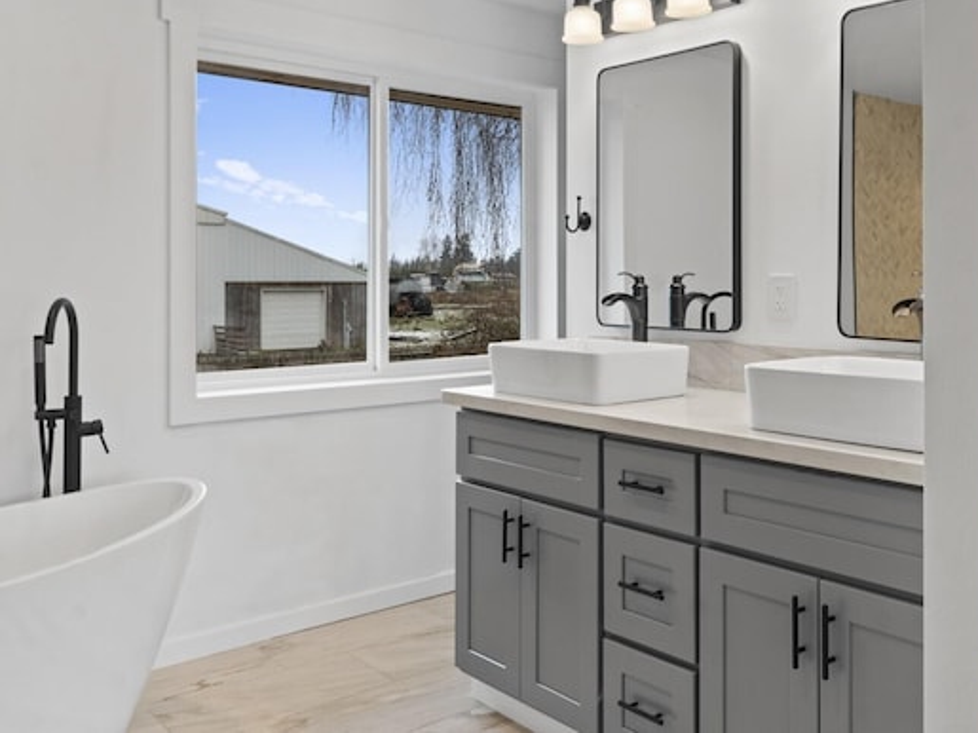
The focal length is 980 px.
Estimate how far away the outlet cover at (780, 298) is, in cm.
276.8
